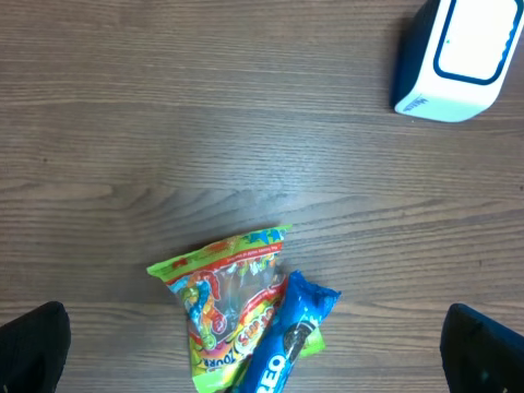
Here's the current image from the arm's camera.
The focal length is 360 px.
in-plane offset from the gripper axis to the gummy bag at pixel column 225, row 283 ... 2.3 cm left and 14.4 cm down
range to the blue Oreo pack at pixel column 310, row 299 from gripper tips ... 26.2 cm
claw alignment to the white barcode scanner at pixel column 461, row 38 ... 20.4 cm right and 6.1 cm up
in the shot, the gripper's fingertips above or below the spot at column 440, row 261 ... below
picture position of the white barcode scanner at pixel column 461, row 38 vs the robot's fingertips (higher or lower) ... higher
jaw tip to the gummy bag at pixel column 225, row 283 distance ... 23.9 cm
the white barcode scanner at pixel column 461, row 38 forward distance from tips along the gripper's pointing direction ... 30.3 cm
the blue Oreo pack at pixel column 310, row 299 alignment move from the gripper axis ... 5.8 cm right and 16.7 cm down
